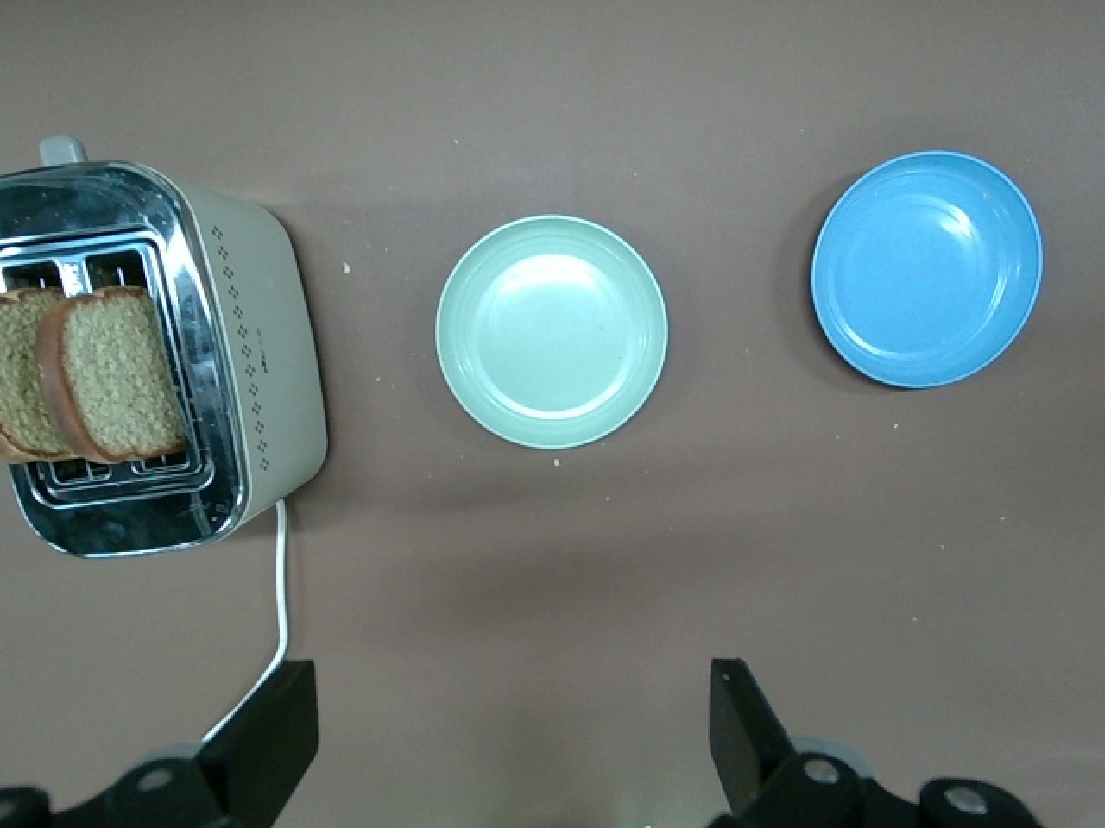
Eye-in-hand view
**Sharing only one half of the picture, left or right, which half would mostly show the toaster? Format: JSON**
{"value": "left"}

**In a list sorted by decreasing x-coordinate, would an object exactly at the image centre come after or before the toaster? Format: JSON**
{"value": "before"}

